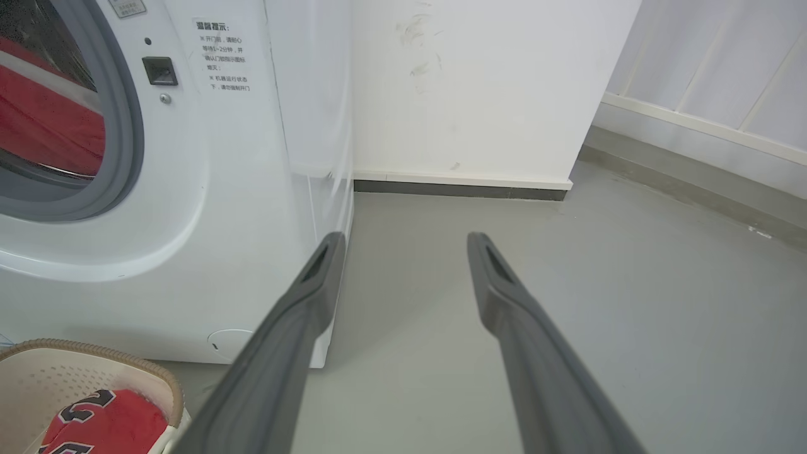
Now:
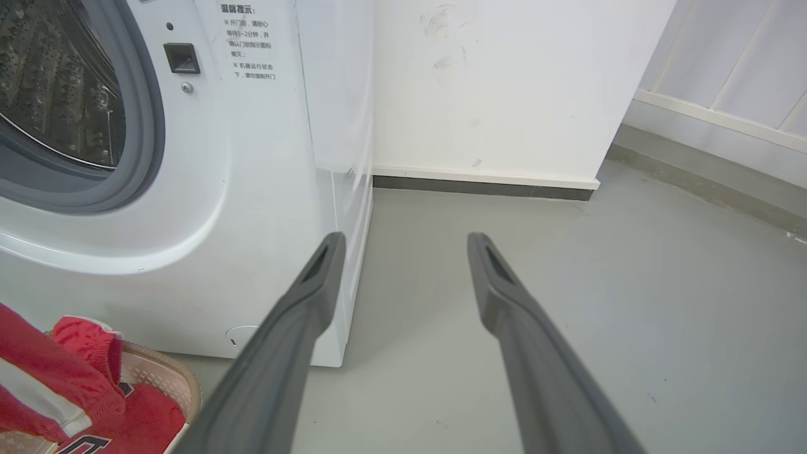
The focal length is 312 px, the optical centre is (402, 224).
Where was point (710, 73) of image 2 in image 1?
[675, 77]
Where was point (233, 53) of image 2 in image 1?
[209, 66]
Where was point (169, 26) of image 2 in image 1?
[147, 41]
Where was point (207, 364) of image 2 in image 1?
[187, 370]
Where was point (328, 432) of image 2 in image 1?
[312, 432]
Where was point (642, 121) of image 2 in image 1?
[612, 123]
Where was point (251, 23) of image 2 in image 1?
[225, 39]
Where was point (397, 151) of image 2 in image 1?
[377, 156]
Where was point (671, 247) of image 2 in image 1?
[640, 243]
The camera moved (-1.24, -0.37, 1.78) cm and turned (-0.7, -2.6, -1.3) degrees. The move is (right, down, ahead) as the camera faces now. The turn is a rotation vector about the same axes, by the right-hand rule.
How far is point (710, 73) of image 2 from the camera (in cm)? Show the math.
Match in image 1: (675, 77)
Lens distortion: too large to triangulate
Depth by eye ≈ 107.7 cm
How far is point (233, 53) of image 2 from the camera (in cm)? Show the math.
Match in image 1: (209, 66)
Lens distortion: small
Corrected for the turn = (209, 66) rotated by (0.7, 2.6, 1.3) degrees = (230, 61)
Shift in y = 61 − 53 = 8 px, too small to triangulate
Depth by eye ≈ 21.8 cm
